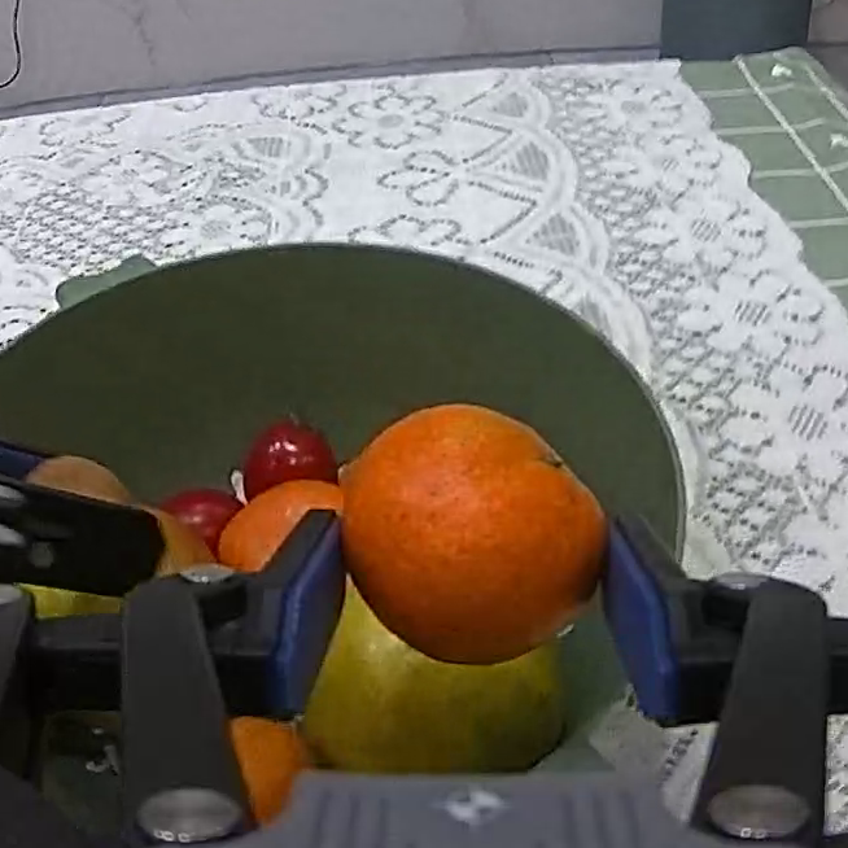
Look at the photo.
From the camera's view, which side of the orange located at <473, 533> should I push, right or left, to slide it toward the small red fruit located at <285, 451>?
right
In a left-right flipped copy of this picture, which side would the orange located at <473, 533> be on relative to the small red fruit located at <285, 451>, left or right?
left
Suppose scene points in front of the lens get negative z values. Which object's z is the maximum of the two, the orange located at <473, 533> or the small red fruit located at <285, 451>?
the orange
Pulled directly away from the camera, would the small red fruit located at <285, 451> lead the way ahead of the orange located at <473, 533>?
yes
If the green bowl located at <156, 370> swapped spots with whatever lies at the centre of the frame, would the centre item head left or right?
left
